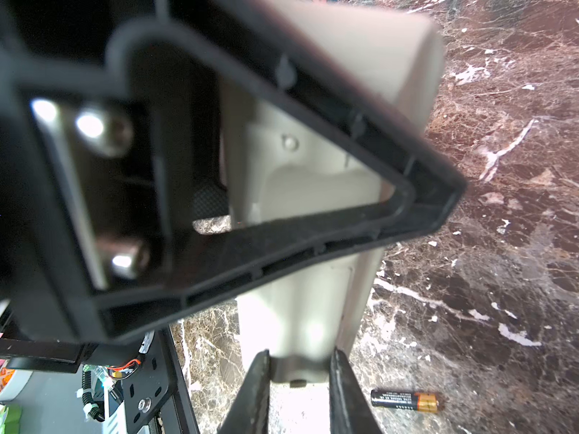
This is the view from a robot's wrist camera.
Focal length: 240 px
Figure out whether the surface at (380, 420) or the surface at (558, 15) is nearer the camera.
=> the surface at (380, 420)
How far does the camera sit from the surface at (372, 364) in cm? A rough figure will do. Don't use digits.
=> nineteen centimetres
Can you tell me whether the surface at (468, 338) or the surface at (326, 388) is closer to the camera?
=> the surface at (468, 338)
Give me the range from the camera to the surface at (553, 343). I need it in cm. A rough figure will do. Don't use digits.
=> fourteen centimetres
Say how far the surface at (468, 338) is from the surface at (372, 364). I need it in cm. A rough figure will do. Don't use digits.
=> seven centimetres
